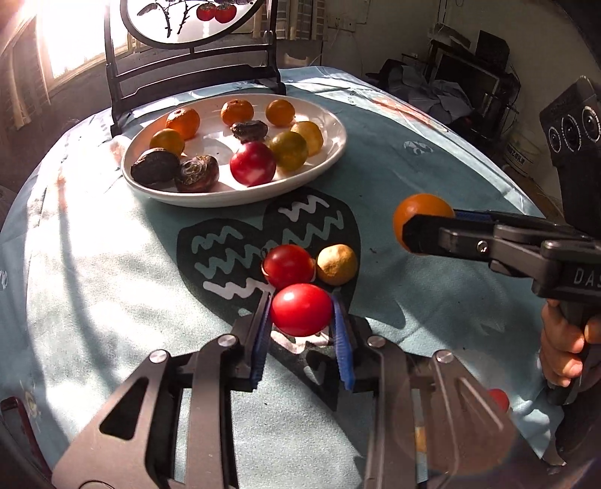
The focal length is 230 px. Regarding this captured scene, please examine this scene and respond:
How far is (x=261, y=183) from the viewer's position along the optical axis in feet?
0.61

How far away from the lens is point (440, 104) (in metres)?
0.80

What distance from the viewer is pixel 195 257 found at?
0.16 meters

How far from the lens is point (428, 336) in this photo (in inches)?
5.30

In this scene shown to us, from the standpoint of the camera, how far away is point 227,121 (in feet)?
0.89

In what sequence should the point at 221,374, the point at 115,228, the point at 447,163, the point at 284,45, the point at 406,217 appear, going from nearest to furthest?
the point at 221,374 < the point at 406,217 < the point at 115,228 < the point at 447,163 < the point at 284,45

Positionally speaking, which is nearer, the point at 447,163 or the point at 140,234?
the point at 140,234

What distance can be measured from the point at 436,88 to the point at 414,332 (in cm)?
137.5

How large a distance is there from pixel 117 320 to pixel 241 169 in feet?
0.50

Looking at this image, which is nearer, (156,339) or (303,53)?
(156,339)

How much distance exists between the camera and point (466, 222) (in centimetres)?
8.4

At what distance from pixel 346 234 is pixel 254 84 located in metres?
0.52

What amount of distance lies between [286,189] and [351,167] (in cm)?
11.0

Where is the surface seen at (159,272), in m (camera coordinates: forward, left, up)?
(0.148, 0.106, -0.025)

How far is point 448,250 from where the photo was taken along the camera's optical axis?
0.09 m

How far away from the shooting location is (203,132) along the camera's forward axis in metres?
0.27

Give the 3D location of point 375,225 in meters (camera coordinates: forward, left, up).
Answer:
(0.195, -0.065, 0.012)
